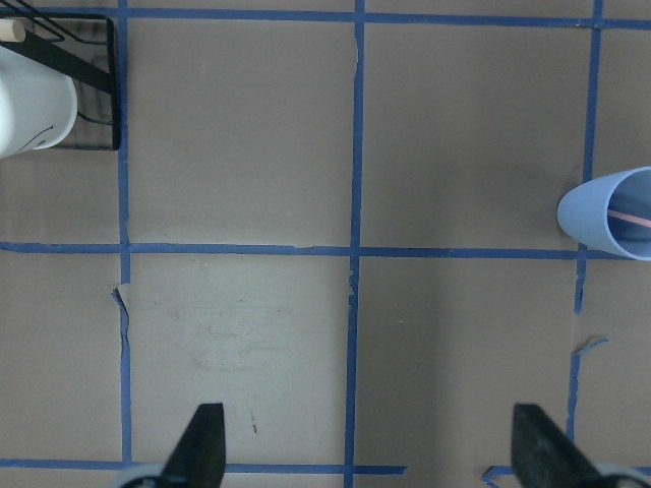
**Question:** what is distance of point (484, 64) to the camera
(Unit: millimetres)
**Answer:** 484

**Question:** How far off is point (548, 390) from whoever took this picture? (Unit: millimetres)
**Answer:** 513

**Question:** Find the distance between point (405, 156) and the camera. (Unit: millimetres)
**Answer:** 491

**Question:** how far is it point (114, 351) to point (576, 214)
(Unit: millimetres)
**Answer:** 489

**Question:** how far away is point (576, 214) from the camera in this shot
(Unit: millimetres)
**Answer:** 449

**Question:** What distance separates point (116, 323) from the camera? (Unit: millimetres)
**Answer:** 502

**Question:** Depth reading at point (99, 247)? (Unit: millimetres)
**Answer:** 495

